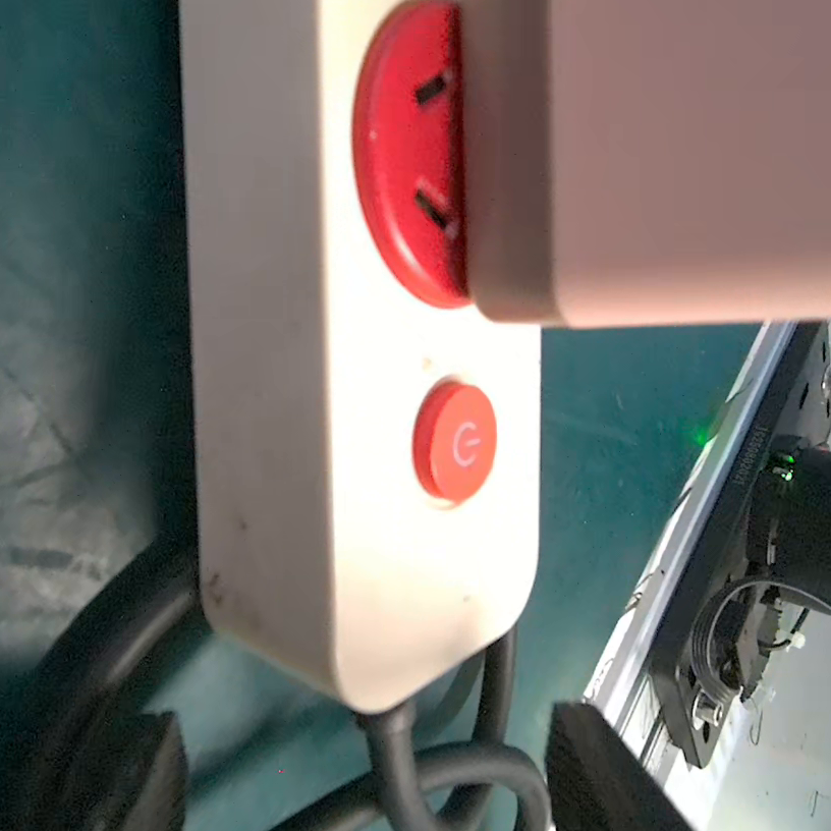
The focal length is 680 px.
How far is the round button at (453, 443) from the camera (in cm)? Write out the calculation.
Physical size ≈ 1.4 cm
Edges: (445, 499), (463, 383)
Apparent size = √((463 - 445)² + (499 - 383)²) = 117 px
Distance = focal length × physical size / apparent size = 680 × 1.4 / 117 = 8.1 cm
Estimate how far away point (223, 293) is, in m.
0.089
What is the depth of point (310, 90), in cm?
7.6
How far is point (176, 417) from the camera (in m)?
0.101
